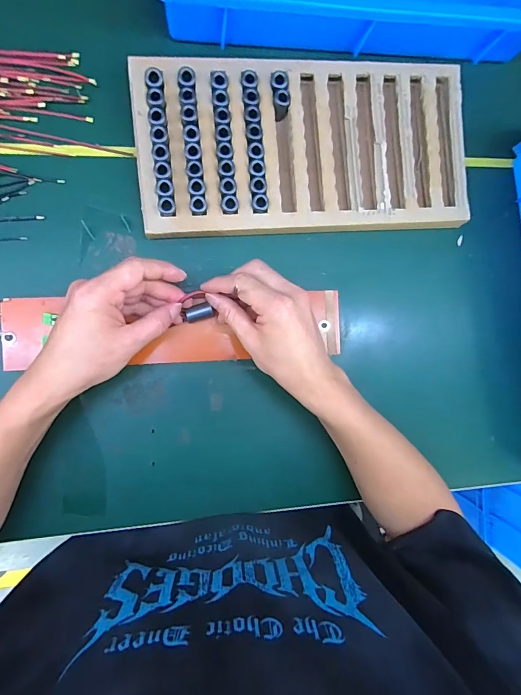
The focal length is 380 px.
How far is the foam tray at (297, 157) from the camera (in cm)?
41.4
